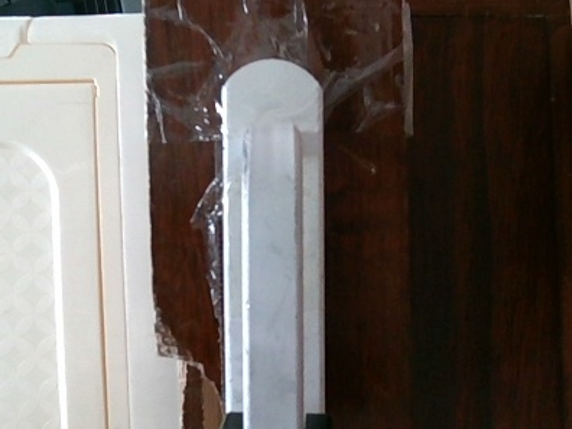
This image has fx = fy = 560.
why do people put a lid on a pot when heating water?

It keeps the heat in, so the water boils faster.

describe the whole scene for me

A long pale piece with a rounded end runs up from the bottom edge, in front of a dark brown wood-look surface. Clear, crinkled plastic or tape covers part of that surface, and its lower left edge is torn. A cream panel with a raised border and a faint pattern is on the left.

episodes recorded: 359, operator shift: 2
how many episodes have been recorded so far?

359 episodes have been recorded so far.

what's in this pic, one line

A long whitish piece in front of a dark brown wood-look surface, with clear crinkled plastic near its top and a cream panel to the left.

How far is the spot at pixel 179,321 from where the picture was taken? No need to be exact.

The depth is 0.17 metres.

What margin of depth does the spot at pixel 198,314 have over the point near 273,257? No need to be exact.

Approximately 0.04 metres.

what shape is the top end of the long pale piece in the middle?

Rounded, like an arch

